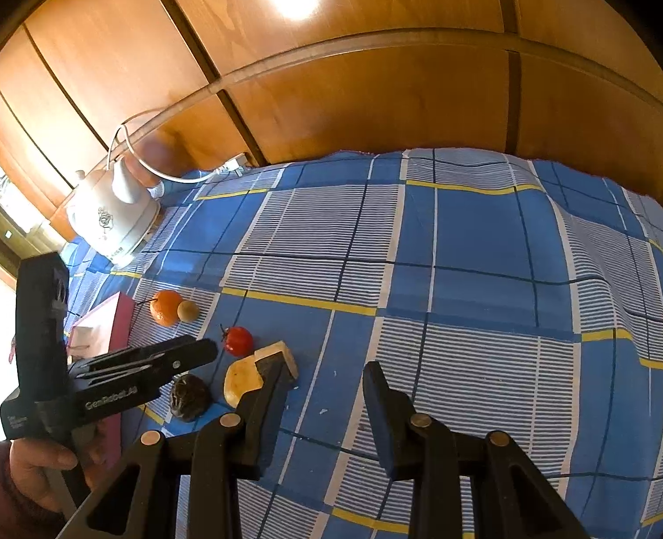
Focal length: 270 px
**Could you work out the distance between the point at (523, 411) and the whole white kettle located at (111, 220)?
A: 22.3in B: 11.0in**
A: 22.3in

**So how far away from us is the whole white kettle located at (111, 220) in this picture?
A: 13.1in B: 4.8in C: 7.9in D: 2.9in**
A: 13.1in

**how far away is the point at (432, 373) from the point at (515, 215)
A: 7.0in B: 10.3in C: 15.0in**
A: 7.0in

